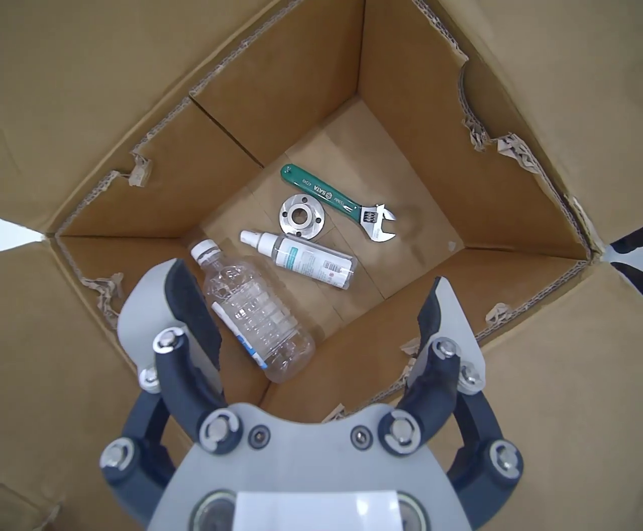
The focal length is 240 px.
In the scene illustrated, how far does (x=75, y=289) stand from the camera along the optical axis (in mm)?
172

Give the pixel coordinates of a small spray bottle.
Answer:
[301,258]

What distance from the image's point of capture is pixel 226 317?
0.272 metres

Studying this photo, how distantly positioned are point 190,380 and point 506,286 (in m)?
0.202

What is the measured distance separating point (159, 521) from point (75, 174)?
0.209 meters

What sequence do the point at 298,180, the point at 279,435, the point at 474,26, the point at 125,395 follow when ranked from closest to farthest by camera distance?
the point at 279,435 < the point at 474,26 < the point at 125,395 < the point at 298,180

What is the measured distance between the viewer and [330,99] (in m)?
0.257

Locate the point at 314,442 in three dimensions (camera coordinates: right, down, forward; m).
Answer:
(0.000, 0.041, 0.055)

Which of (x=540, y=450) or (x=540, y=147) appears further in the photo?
(x=540, y=450)

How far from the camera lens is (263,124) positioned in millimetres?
221

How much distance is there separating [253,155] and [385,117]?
0.151m

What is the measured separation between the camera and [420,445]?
2.15 inches

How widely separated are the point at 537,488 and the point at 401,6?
1.984 ft

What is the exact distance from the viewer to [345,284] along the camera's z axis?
0.273 meters

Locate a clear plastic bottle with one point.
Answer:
(256, 317)

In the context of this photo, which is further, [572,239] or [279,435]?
[572,239]

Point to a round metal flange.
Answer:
[301,216]

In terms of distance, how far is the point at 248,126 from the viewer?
213 millimetres

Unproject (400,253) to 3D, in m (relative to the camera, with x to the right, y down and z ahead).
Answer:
(0.106, -0.018, 0.292)

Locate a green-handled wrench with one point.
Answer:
(341, 200)

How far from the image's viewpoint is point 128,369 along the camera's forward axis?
0.175 metres
